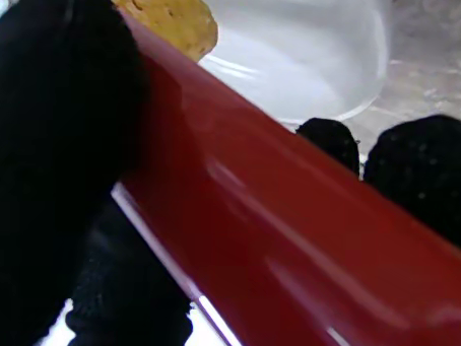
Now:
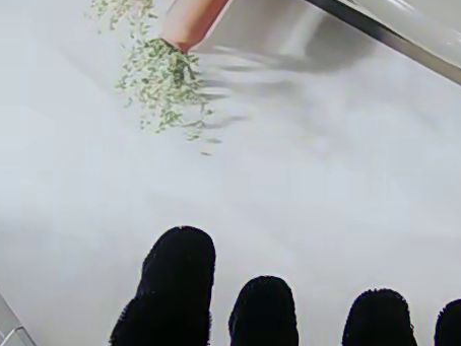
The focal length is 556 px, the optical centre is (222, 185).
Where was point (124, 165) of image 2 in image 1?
out of view
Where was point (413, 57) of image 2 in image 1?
hidden
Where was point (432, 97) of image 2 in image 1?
hidden
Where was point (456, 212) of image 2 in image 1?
hidden
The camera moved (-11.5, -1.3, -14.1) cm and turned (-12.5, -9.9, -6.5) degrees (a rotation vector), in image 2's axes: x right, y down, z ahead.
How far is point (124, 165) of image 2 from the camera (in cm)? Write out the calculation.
In image 1: out of view, so can't triangulate
Estimated depth ≈ 80.8 cm
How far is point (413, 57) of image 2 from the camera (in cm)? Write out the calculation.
In image 1: hidden, so can't triangulate
Estimated depth ≈ 67.3 cm
